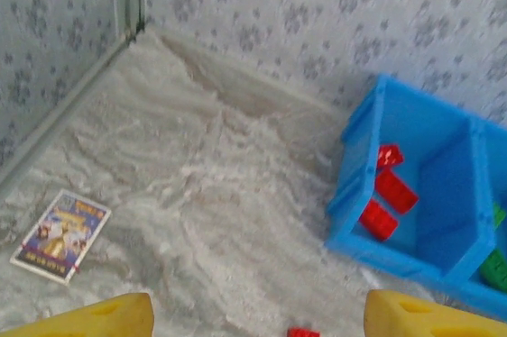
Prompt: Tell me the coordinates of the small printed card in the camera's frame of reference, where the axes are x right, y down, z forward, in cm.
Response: [-20.2, 7.1, 35.8]

